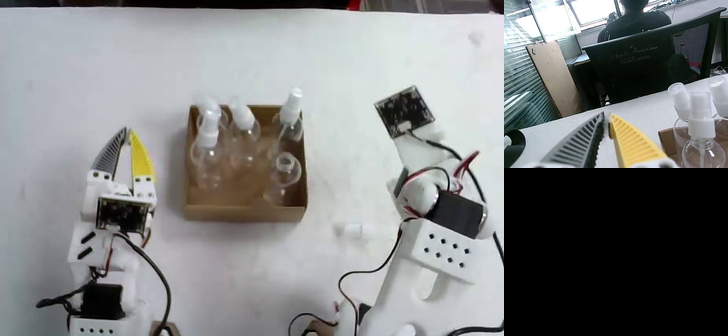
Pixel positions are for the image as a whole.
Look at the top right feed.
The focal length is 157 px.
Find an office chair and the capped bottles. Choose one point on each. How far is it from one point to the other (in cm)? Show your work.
Office chair: at (654, 59), depth ≈ 57.8 cm
Capped bottles: at (700, 122), depth ≈ 15.5 cm
Difference across the image ≈ 13.9 cm
Depth difference = 57.8 − 15.5 = 42.3 cm
Distance = √(difference across the image² + depth difference²) = √(13.9² + 42.3²) = 44.5 cm
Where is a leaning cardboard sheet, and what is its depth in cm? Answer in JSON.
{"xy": [553, 77], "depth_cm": 111.2}
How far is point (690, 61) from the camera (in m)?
0.614
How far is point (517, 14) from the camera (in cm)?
103.3
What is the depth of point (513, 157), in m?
0.399
